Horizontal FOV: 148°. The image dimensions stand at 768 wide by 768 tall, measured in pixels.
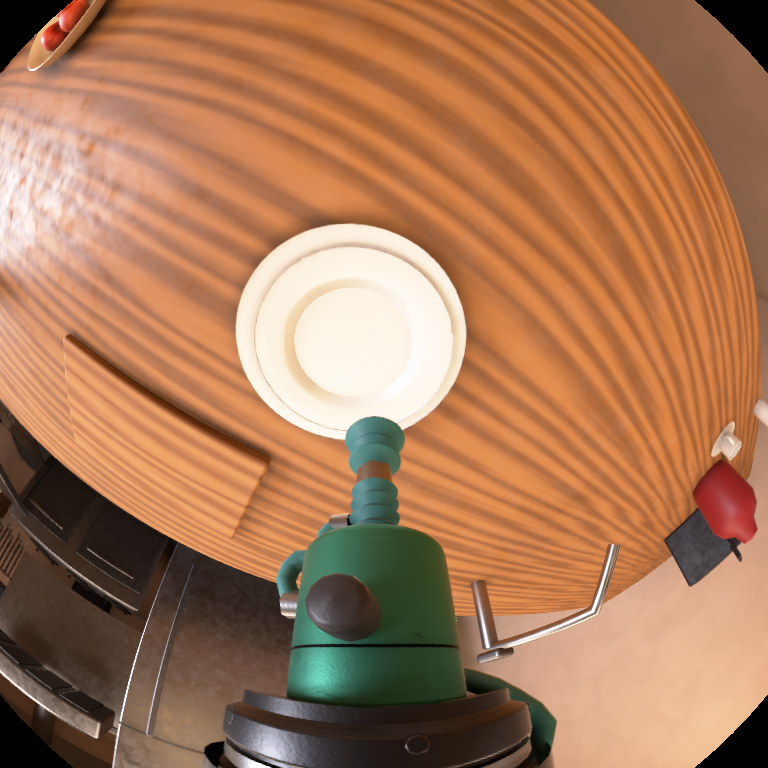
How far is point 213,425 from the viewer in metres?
0.394

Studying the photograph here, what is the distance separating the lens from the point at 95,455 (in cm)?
41.4

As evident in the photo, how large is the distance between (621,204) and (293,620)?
7.955 feet

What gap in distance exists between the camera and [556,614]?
1711mm

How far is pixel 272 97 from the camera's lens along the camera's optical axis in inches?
7.53

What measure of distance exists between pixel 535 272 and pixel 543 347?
0.324ft

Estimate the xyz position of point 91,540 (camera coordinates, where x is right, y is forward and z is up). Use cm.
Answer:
(-270.1, 150.4, -144.5)

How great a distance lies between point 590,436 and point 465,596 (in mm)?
685

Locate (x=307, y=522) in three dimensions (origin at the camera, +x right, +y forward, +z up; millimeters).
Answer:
(-146, 512, -263)

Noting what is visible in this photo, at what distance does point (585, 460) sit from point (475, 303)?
38.6 centimetres

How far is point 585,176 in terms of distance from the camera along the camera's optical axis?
231mm

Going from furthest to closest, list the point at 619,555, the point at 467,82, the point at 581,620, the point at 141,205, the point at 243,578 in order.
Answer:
1. the point at 243,578
2. the point at 619,555
3. the point at 581,620
4. the point at 141,205
5. the point at 467,82

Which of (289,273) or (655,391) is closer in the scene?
(289,273)

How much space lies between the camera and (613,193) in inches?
9.30

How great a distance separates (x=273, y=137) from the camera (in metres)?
0.217

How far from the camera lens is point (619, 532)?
65.2 cm

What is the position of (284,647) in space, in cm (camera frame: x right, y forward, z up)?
(-64.6, 131.7, -171.0)

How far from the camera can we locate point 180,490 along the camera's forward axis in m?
0.446

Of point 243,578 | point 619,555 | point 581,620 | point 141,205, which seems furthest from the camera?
point 243,578

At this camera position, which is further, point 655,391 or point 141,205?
point 655,391

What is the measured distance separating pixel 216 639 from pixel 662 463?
7.446ft

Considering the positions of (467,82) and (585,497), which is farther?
(585,497)

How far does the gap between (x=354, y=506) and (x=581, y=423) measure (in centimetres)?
46.0
